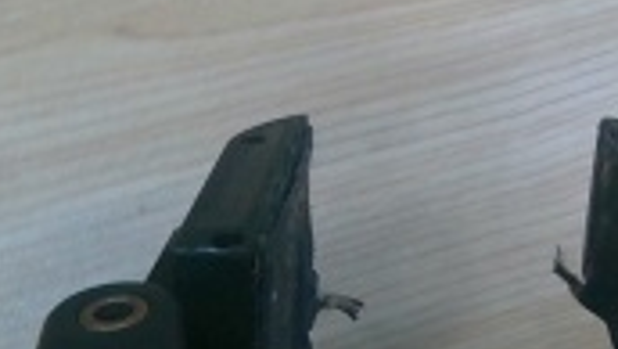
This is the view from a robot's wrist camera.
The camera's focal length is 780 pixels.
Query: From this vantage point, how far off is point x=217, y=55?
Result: 16.3cm
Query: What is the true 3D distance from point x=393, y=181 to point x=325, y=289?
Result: 2.5cm
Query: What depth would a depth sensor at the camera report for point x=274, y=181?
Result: 9.0cm
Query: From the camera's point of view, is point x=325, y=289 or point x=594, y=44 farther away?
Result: point x=594, y=44
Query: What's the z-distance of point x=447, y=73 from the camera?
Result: 16.0cm
